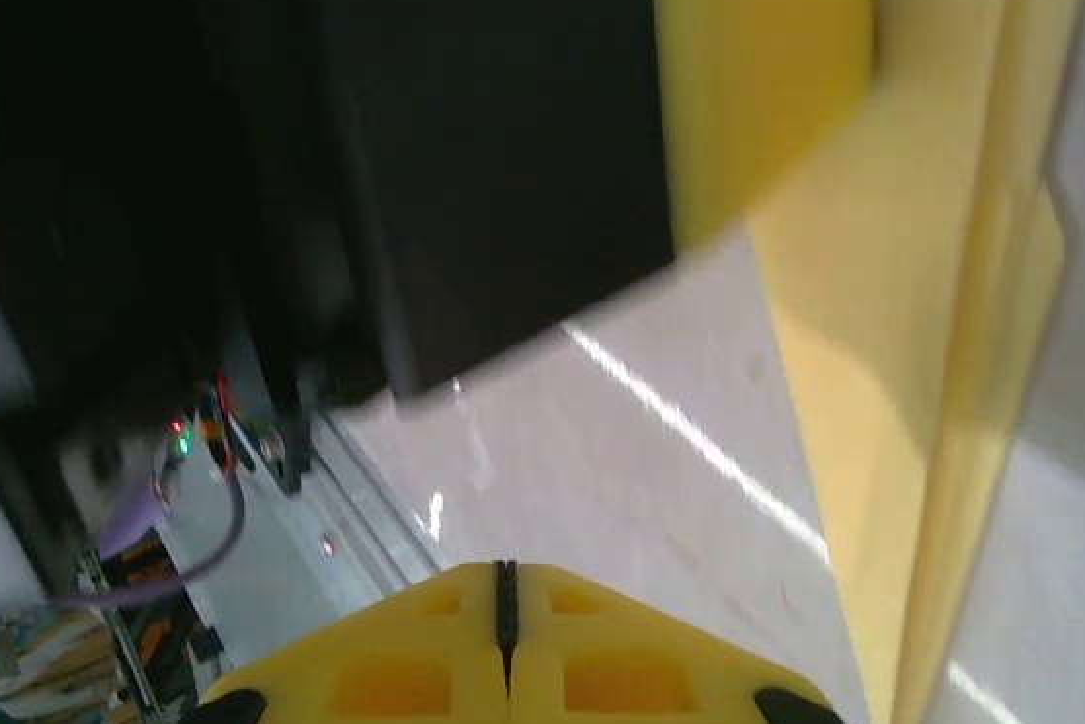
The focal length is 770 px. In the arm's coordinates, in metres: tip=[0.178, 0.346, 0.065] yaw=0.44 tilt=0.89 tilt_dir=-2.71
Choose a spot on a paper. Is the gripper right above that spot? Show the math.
Paper: at (916, 295)
Going straight down, the gripper lands at: (784, 427)
Error right in the image ≈ 0.015 m
Error up in the image ≈ 0.029 m
Image right, in the arm's axes = (cos(yaw), sin(yaw)) = (cos(0.44), sin(0.44)) = (0.905, 0.426)
Image up, in the arm's axes = (-sin(yaw), cos(yaw)) = (-0.426, 0.905)
Move = error right * image right + error up * image up = 0.015 * (0.905, 0.426) + 0.029 * (-0.426, 0.905) = (0.001, 0.033) m
Goal = tip + move = (0.178, 0.346) + (0.001, 0.033) = (0.179, 0.379) m
Length of the move = sqrt(0.001^2 + 0.033^2) = 0.033 m
Lined up (within 0.02 m)? 0.033 >= 0.02, so no
